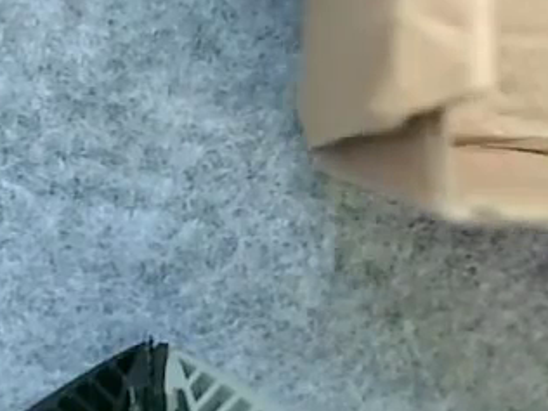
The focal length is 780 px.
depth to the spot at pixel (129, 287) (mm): 117
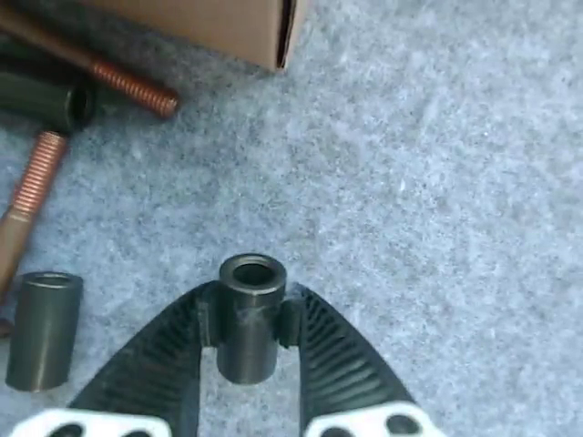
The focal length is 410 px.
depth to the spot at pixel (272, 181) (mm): 127
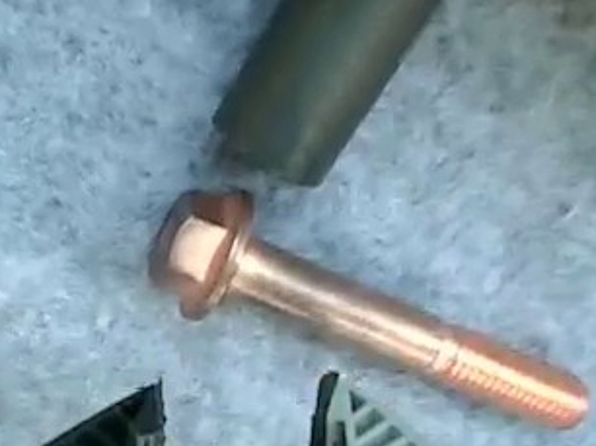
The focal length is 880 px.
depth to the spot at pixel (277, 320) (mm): 138
